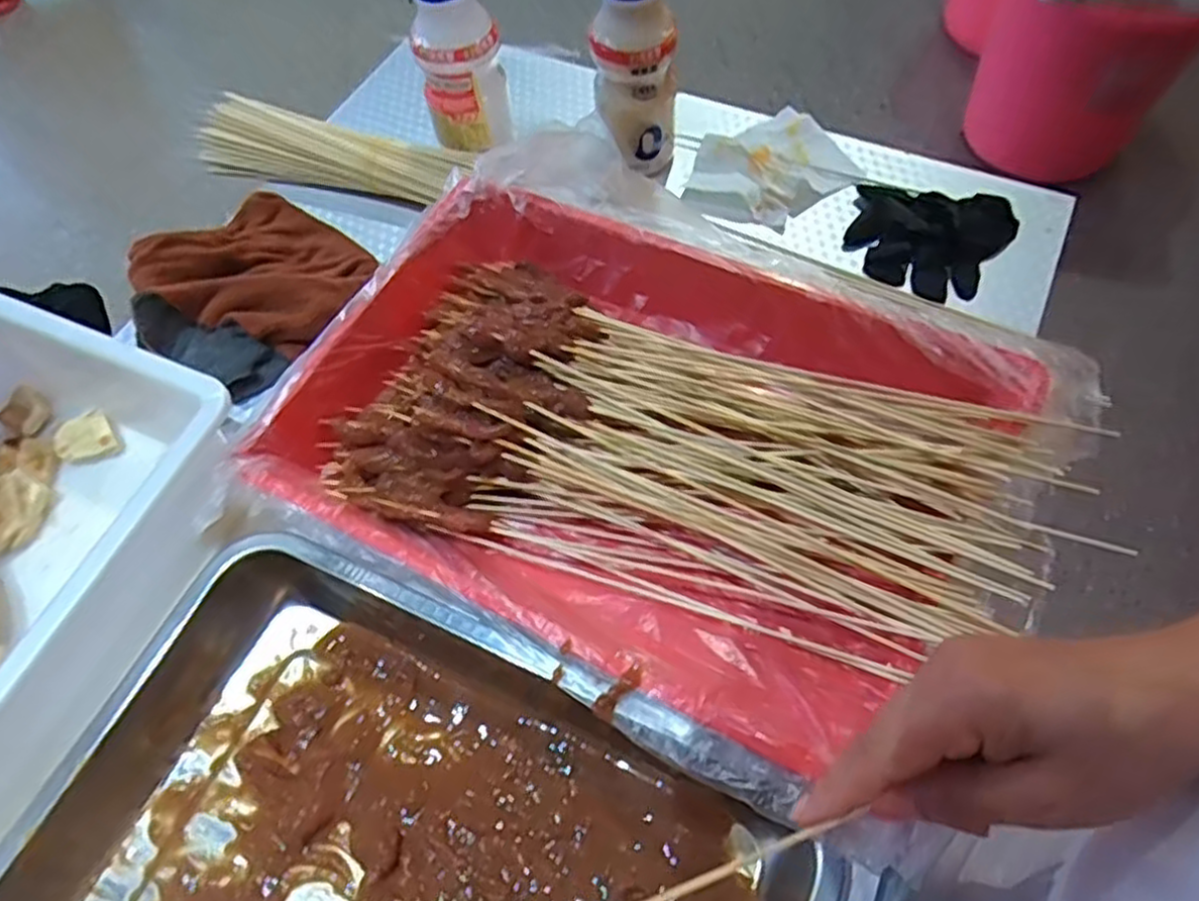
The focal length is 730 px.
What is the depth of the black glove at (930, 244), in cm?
53.6
